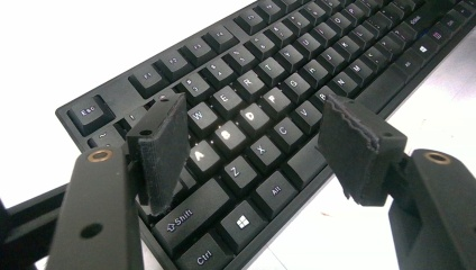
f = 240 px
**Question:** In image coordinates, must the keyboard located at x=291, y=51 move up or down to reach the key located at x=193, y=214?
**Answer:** down

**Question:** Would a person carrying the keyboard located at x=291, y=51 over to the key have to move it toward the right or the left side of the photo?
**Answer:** left

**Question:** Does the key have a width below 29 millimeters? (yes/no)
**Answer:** yes

